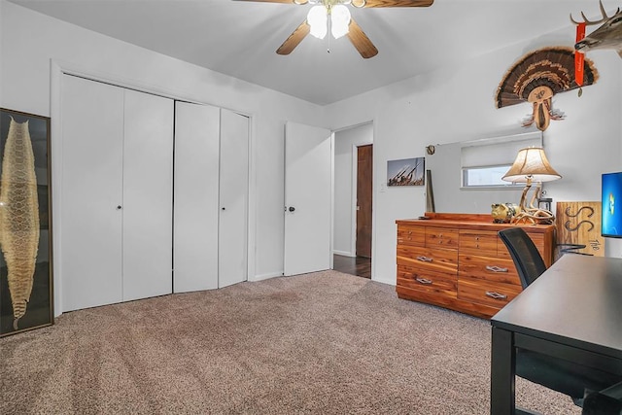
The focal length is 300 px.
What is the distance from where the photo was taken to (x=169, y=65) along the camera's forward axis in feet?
10.8

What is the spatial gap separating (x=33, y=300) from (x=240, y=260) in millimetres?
2012

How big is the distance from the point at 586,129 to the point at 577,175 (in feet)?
1.26

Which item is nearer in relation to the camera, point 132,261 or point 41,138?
point 41,138

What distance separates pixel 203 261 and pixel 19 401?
82.4 inches

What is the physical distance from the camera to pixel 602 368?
1.84ft

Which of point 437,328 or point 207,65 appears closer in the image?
point 437,328

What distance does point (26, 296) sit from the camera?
2361 millimetres

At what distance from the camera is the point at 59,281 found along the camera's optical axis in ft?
8.75

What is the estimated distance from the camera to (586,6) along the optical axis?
2.32m

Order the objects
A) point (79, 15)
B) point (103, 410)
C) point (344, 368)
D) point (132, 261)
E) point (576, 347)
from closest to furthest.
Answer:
point (576, 347)
point (103, 410)
point (344, 368)
point (79, 15)
point (132, 261)

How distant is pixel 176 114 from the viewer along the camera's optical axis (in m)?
3.39

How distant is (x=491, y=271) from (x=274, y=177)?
2.82 meters

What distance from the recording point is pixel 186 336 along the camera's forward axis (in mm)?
2295

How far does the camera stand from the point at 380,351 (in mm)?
2076

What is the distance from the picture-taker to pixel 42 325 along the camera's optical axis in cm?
243

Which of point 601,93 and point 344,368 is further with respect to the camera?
point 601,93

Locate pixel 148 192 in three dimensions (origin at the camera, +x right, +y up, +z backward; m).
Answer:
(-1.74, 0.16, -3.20)

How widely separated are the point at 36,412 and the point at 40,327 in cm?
128

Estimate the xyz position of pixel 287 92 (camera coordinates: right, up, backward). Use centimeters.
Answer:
(-34, 164, -430)

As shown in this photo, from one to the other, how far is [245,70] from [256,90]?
0.46 m

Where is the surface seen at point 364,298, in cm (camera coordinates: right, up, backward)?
(58, -99, -324)

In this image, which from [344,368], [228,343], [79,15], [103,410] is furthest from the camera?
[79,15]
